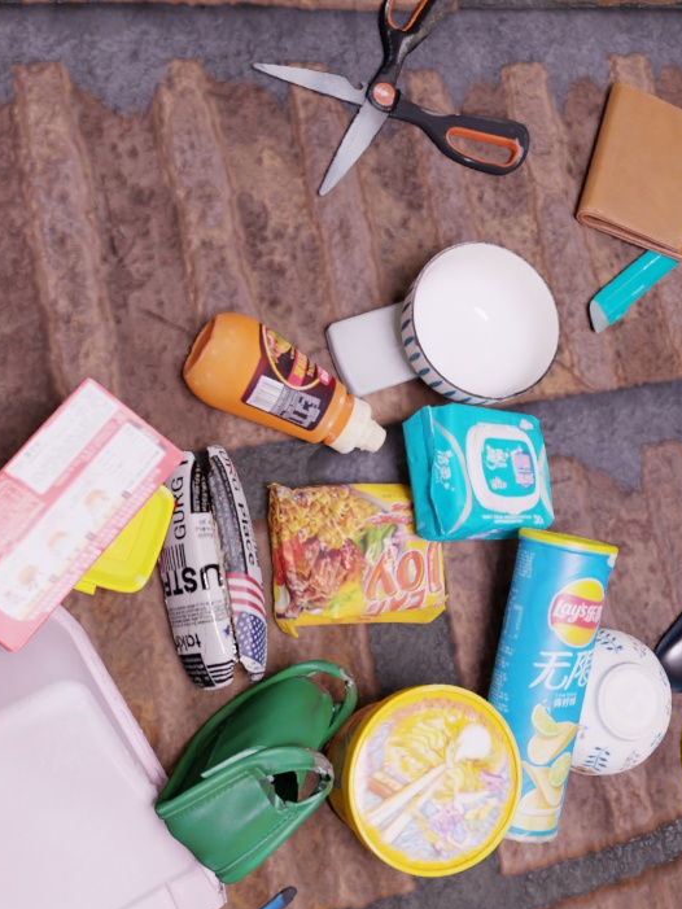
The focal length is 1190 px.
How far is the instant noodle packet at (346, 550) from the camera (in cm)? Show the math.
Edge pixels: (271, 559), (443, 559)
True span ≈ 12.3 cm
Span in pixels = 443 − 271 = 172 px
Distance = focal length × true span ÷ span in pixels = 1190 × 12.3 ÷ 172 = 85.1 cm
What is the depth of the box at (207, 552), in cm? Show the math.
Edge pixels: (186, 452), (232, 680)
True span ≈ 15.7 cm
Span in pixels = √((232 − 186)² + (680 − 452)²) = 233 px
Distance = focal length × true span ÷ span in pixels = 1190 × 15.7 ÷ 233 = 80.2 cm
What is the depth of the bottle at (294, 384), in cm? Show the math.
Edge pixels: (187, 355), (385, 435)
True span ≈ 15.1 cm
Span in pixels = √((385 − 187)² + (435 − 355)²) = 214 px
Distance = focal length × true span ÷ span in pixels = 1190 × 15.1 ÷ 214 = 84.0 cm
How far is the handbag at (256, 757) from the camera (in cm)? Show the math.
Edge pixels: (348, 669), (178, 841)
True span ≈ 15.2 cm
Span in pixels = √((348 − 178)² + (841 − 669)²) = 242 px
Distance = focal length × true span ÷ span in pixels = 1190 × 15.2 ÷ 242 = 74.7 cm
